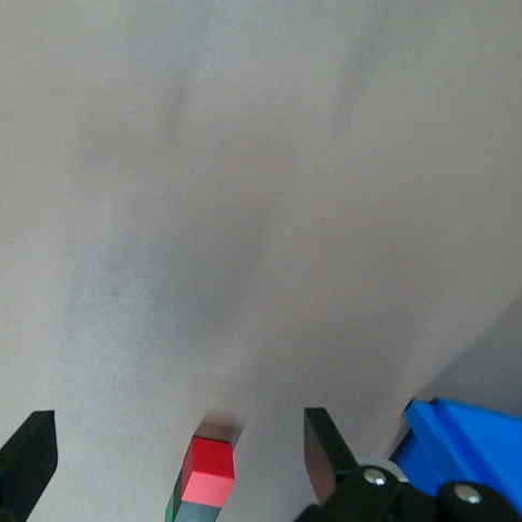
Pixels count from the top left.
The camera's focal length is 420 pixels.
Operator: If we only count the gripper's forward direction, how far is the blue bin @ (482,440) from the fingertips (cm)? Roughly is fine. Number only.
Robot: 13
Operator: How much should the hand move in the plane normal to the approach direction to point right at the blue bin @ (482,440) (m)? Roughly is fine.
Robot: 0.21 to the right, then 0.08 down
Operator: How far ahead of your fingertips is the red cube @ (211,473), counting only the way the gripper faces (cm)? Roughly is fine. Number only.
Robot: 15
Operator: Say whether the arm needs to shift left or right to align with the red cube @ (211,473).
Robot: right
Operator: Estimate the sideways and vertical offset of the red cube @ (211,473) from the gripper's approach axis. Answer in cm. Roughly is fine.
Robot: 2 to the right, then 12 down
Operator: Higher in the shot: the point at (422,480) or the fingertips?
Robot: the fingertips
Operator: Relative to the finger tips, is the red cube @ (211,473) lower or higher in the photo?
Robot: lower
